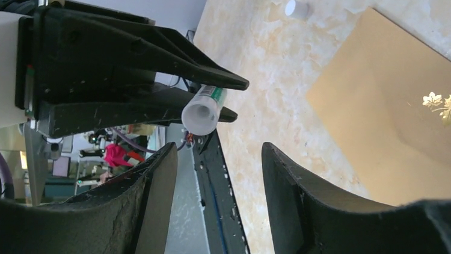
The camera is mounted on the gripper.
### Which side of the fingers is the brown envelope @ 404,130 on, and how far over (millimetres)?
Right: 140 millimeters.

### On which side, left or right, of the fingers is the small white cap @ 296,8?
Right.

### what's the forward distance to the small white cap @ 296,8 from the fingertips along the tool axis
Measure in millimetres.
~211 millimeters.

